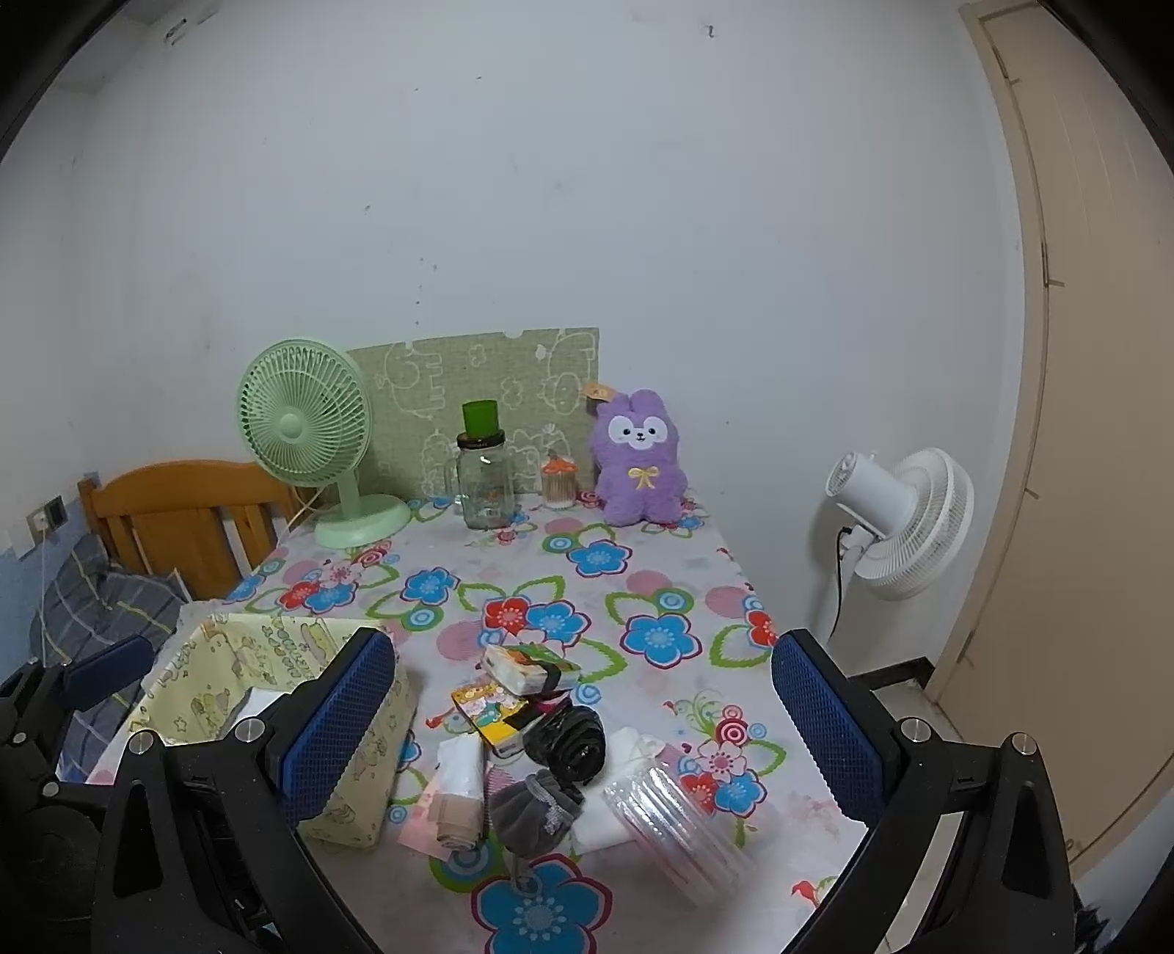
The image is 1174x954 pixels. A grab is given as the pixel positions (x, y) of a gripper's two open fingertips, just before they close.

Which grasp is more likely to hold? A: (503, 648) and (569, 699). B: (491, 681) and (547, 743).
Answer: A

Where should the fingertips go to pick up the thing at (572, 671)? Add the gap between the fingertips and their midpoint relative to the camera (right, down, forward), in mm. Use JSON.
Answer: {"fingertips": [[477, 671], [541, 706]], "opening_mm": 71, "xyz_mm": [-63, 154, 349]}

